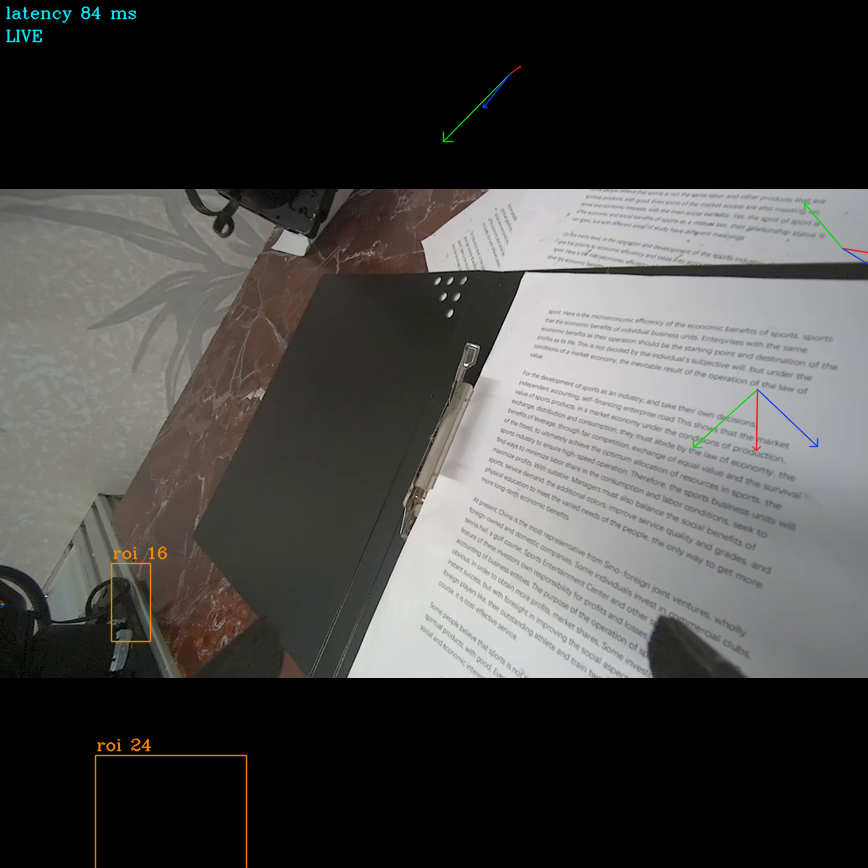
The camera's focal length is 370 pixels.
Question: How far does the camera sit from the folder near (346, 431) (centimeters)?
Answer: 32.4 cm

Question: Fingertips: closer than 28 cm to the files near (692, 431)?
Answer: yes

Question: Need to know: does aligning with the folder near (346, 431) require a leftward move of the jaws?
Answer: yes

